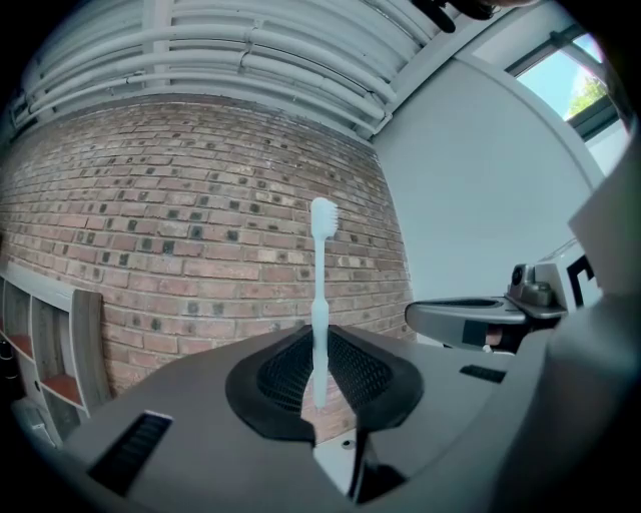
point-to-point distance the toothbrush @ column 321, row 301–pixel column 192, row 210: 55.9cm
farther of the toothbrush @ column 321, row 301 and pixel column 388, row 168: pixel column 388, row 168
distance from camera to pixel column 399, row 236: 90.8cm
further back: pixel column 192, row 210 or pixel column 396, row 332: pixel column 396, row 332
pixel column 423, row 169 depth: 81.9cm
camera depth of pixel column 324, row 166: 77.2cm
